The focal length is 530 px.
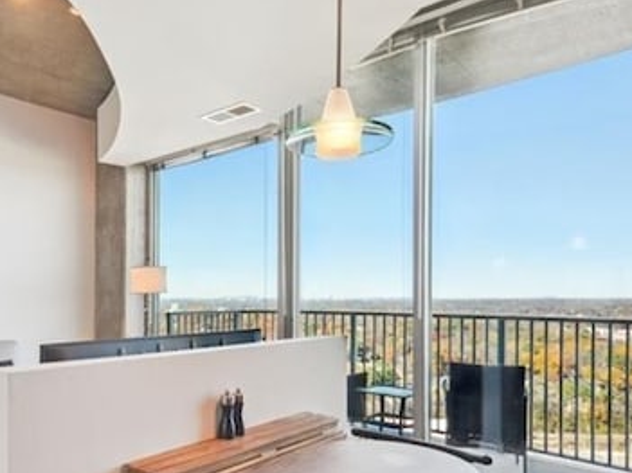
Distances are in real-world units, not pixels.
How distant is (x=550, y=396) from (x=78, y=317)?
4.59 m

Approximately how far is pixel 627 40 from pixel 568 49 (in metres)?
0.30

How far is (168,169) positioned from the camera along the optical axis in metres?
5.89

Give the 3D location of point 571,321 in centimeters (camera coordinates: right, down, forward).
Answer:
(156, 55, 363)

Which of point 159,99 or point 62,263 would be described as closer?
point 159,99

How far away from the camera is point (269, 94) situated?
159 inches

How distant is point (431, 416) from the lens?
378 cm

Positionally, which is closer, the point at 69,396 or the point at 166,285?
the point at 69,396

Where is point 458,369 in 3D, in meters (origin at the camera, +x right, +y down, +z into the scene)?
(0.95, 0.94, 3.83)

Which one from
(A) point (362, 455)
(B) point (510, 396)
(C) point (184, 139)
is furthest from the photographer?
(C) point (184, 139)

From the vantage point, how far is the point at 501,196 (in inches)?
150

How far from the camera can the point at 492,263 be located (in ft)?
12.4

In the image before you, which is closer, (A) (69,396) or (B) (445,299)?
(A) (69,396)

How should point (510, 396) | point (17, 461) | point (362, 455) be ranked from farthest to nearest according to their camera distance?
1. point (510, 396)
2. point (362, 455)
3. point (17, 461)

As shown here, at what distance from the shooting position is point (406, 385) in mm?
4001

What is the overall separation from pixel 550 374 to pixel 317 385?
192cm

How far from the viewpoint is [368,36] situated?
3.31m

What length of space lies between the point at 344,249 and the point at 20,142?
3.57 m

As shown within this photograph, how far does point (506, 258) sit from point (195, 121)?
104 inches

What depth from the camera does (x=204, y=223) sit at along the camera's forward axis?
5.56 metres

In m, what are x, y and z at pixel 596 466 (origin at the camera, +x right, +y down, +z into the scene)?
(1.74, 1.48, 3.61)

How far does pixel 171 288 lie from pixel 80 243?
120cm

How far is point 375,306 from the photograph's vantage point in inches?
167
